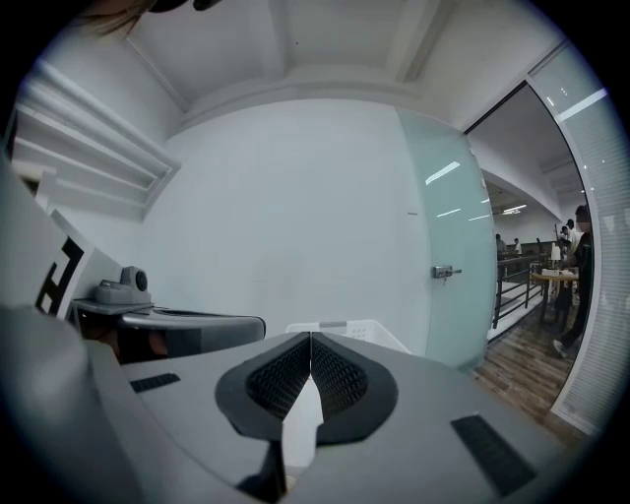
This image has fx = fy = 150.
Work out which of the spot at pixel (360, 144) and the spot at pixel (345, 330) is closer to the camera.
[a] the spot at pixel (345, 330)
[b] the spot at pixel (360, 144)
[a] the spot at pixel (345, 330)
The spot at pixel (307, 286) from the spot at pixel (345, 330), distance?
[a] 50.0 cm
[b] 34.9 cm
[a] 50.0 cm
From where this photo was taken, how far away is the spot at pixel (203, 183)?
[a] 45.9 cm
[b] 334.8 cm
[c] 89.1 cm
[d] 172.7 cm
[c] 89.1 cm
How much further from the lens than the spot at pixel (361, 325) is the spot at pixel (316, 272)?
[a] 48.5 cm
[b] 26.3 cm
[a] 48.5 cm
Estimate how far from the lens the spot at pixel (307, 286) is.
[a] 44.6 cm
[b] 87.7 cm
[c] 22.7 cm
[b] 87.7 cm
